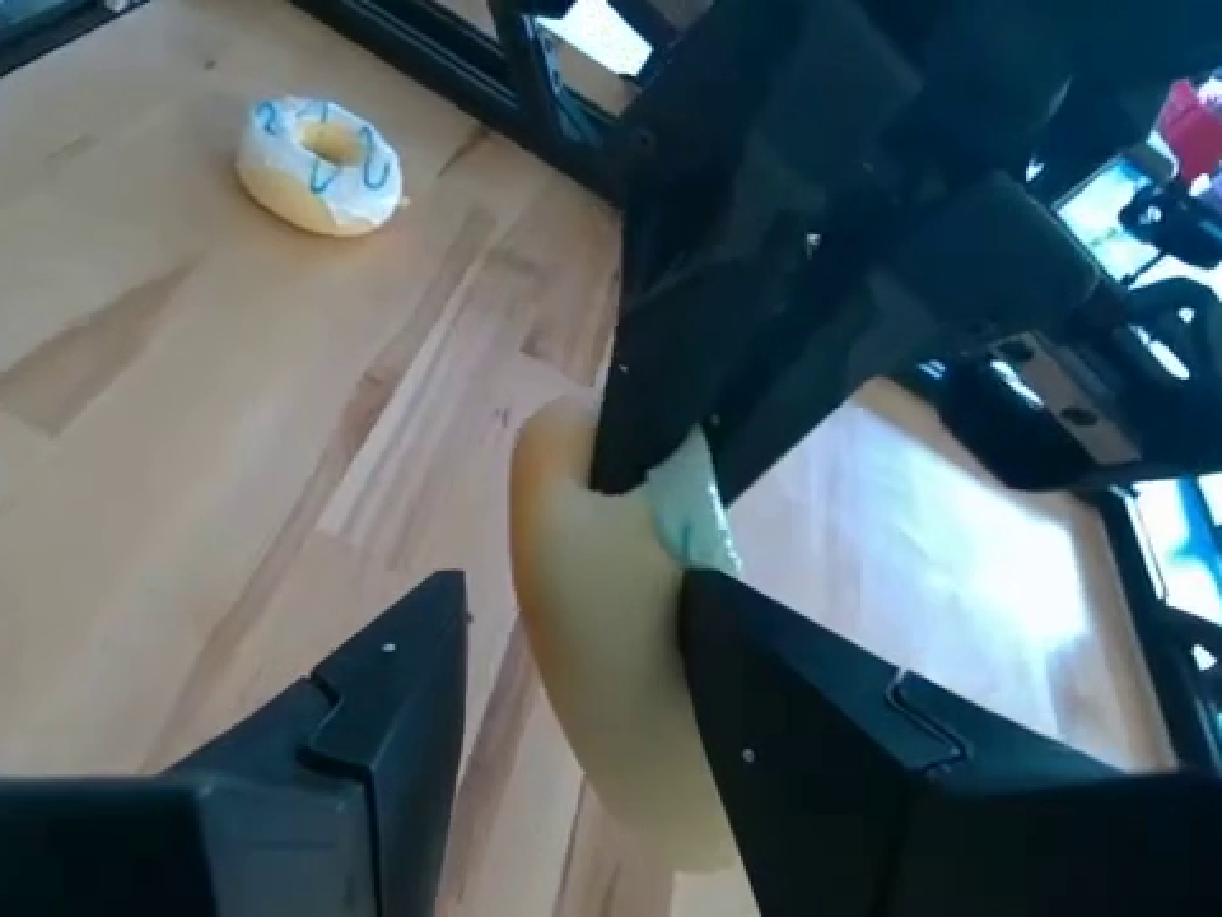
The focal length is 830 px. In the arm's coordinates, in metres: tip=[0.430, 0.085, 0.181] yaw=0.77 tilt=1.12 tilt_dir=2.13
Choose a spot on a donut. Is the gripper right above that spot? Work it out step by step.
Donut: at (602, 635)
Where the gripper would land: (577, 619)
Error right in the image ≈ 0.004 m
Error up in the image ≈ -0.001 m
Image right, in the arm's axes = (cos(yaw), sin(yaw)) = (cos(0.77), sin(0.77)) = (0.718, 0.696)
Image up, in the arm's axes = (-sin(yaw), cos(yaw)) = (-0.696, 0.718)
Move = error right × image right + error up × image up = 0.004 × (0.718, 0.696) + (-0.001) × (-0.696, 0.718) = (0.004, 0.002) m
Target = tip + move = (0.430, 0.085) + (0.004, 0.002) = (0.434, 0.087) m
Length of the move = √(0.004² + 0.002²) = 0.004 m
Lined up (within 0.02 m)? 0.004 < 0.02, so yes
